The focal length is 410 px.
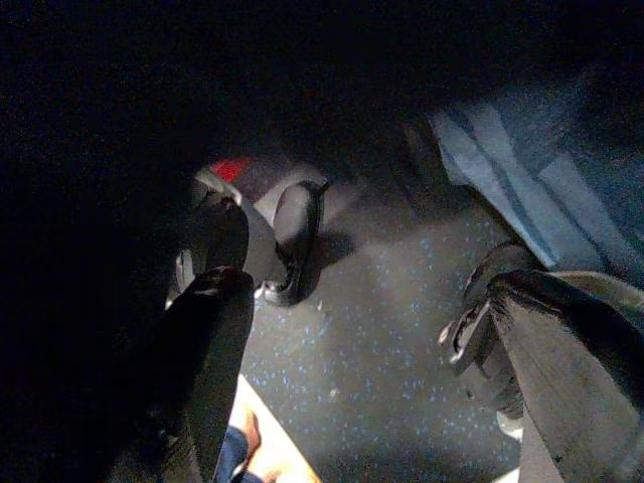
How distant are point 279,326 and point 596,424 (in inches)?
25.63

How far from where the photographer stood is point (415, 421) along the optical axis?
628mm

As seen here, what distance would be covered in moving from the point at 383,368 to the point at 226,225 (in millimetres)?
420

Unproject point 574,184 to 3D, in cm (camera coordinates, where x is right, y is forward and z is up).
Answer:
(13.5, 21.4, 2.9)

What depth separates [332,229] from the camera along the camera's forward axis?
65.1cm

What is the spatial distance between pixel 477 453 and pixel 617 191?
0.54 metres

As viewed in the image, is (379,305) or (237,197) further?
(379,305)

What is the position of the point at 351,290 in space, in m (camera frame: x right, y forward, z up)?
(0.050, 0.646, -0.082)

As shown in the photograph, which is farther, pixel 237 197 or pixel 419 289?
pixel 419 289

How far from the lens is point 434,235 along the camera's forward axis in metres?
0.60

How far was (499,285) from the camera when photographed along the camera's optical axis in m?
0.10

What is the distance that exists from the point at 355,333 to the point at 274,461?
0.983 ft

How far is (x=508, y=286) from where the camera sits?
0.09m

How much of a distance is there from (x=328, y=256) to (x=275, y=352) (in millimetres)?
198

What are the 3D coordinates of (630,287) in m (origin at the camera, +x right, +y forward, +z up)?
(0.194, 0.251, -0.030)

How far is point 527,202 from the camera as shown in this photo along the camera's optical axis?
0.29 m

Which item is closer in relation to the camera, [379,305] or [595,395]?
[595,395]

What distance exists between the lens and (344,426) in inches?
26.46

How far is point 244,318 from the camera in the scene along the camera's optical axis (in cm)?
9.1

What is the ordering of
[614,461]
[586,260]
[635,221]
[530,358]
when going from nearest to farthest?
[614,461], [530,358], [635,221], [586,260]

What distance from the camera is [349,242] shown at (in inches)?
25.30

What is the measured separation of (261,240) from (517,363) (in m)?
0.35

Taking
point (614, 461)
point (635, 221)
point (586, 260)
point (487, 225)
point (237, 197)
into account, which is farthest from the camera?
point (487, 225)
